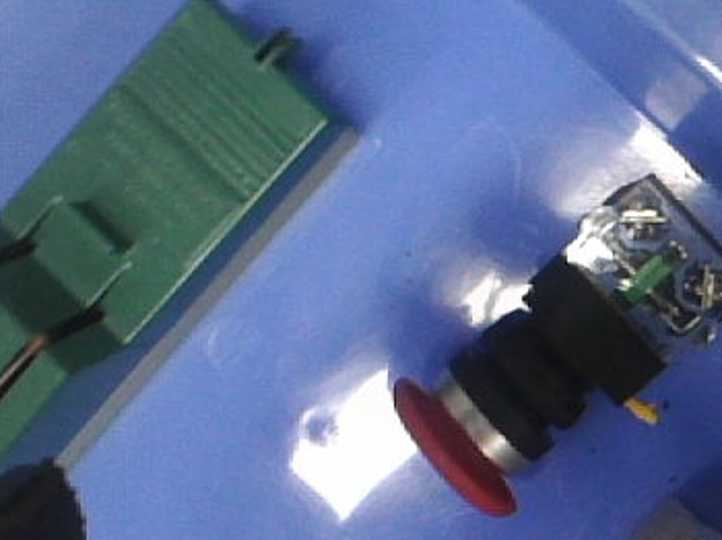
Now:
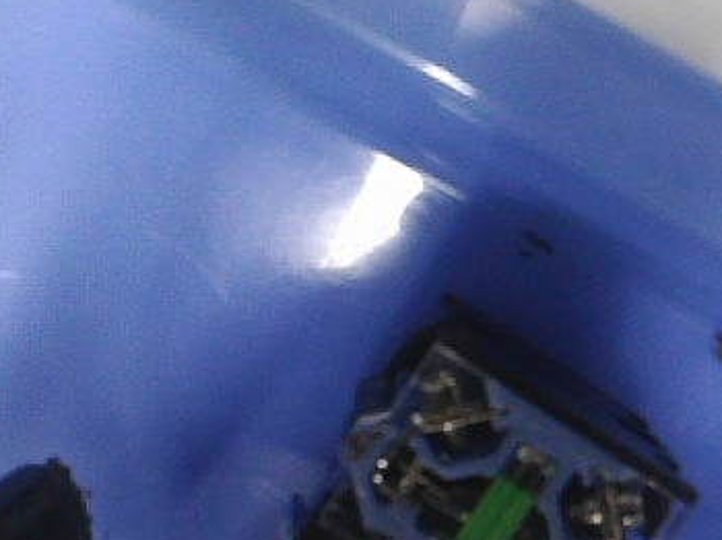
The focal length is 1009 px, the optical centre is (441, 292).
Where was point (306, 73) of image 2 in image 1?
[599, 50]
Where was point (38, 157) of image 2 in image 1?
[444, 63]
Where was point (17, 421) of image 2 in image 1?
[385, 202]
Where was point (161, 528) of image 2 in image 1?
[444, 281]
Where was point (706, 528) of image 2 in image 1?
out of view
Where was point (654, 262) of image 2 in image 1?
out of view
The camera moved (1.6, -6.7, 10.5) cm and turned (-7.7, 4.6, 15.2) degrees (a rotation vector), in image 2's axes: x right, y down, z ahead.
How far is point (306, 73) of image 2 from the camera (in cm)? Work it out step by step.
Same point in image 1: (599, 50)
Lens distortion: small
Corrected for the turn = (599, 50) rotated by (7.7, -4.6, -15.2) degrees = (433, -119)
Disparity in y = -119 - 73 = -192 px
Pixels from centre = -119 - 292 = -411 px
Depth = (focal length * move down - pixels from centre * move ahead) / disparity = (1009 * (-6.7) - (-411) * 10.5) / (-192) = (-6760.3 - (-4315.5)) / (-192) = -2444.8 / (-192) = 12.7 cm
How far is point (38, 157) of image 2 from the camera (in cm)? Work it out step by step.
Same point in image 1: (444, 63)
Lens distortion: small
Corrected for the turn = (444, 63) rotated by (7.7, -4.6, -15.2) degrees = (281, -66)
Disparity in x = 281 - 38 = 243 px
Pixels from centre = 281 - 441 = -160 px
Depth = (focal length * move right - pixels from centre * move ahead) / disparity = (1009 * 1.6 - (-160) * 10.5) / 243 = (1614.4 - (-1680)) / 243 = 3294.4 / 243 = 13.6 cm
